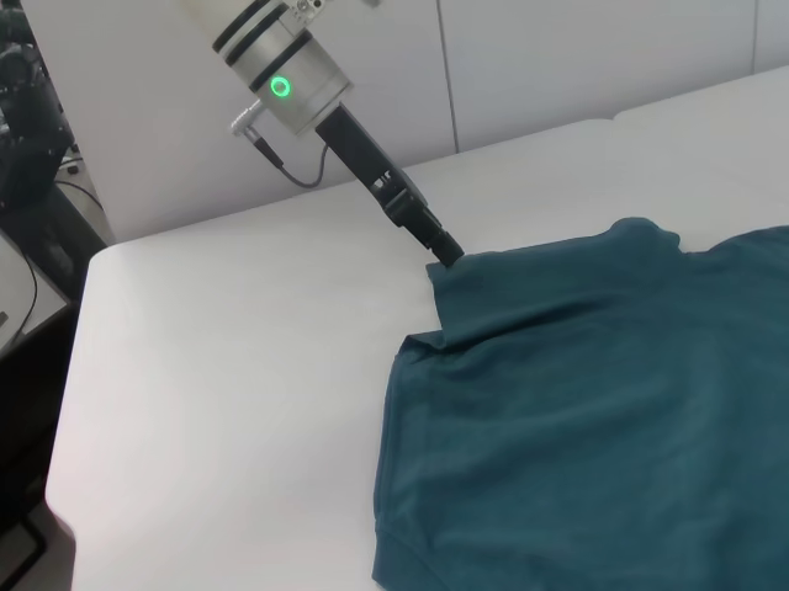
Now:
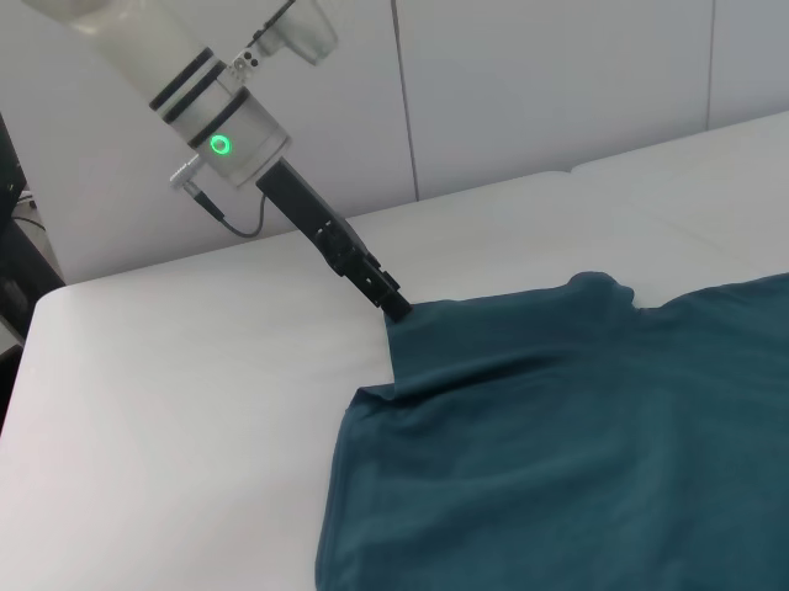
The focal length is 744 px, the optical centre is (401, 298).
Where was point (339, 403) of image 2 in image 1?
[391, 348]
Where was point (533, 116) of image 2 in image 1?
[574, 63]
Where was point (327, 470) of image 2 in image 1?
[380, 412]
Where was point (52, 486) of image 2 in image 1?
[120, 430]
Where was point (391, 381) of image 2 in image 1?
[438, 328]
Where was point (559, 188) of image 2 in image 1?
[601, 137]
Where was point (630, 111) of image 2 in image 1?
[674, 55]
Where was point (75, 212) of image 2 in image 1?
[124, 171]
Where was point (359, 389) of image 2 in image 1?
[407, 336]
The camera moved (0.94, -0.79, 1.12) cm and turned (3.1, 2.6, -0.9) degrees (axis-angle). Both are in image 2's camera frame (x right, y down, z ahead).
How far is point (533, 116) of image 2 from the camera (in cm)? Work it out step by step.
Same point in image 1: (574, 63)
Lens distortion: small
With the camera's turn undone = (574, 63) rotated by (-3.1, -2.6, 0.9) degrees = (540, 111)
Parallax in x = 540 - 533 = 7 px, too small to triangulate
Depth by eye ≈ 85.9 cm
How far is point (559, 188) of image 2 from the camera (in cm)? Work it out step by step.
Same point in image 1: (601, 137)
Lens distortion: small
With the camera's turn undone = (601, 137) rotated by (-3.1, -2.6, 0.9) degrees = (566, 183)
Parallax in x = 566 - 559 = 7 px, too small to triangulate
Depth by eye ≈ 82.1 cm
